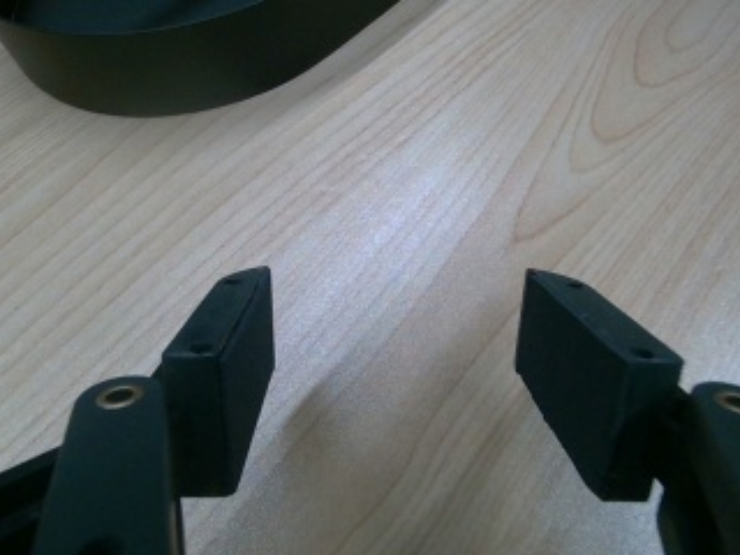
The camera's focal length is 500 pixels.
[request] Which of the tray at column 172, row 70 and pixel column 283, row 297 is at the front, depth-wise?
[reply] It looks like pixel column 283, row 297 is nearer.
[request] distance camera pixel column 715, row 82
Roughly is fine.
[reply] That's 16 cm.
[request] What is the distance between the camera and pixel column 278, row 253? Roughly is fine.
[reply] Somewhere near 14 cm.
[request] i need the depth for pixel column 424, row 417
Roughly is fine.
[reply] About 11 cm.
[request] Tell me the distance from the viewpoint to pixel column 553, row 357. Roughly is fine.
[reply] Approximately 9 cm.
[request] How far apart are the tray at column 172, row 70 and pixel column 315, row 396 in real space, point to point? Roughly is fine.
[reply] Roughly 11 cm in a straight line.
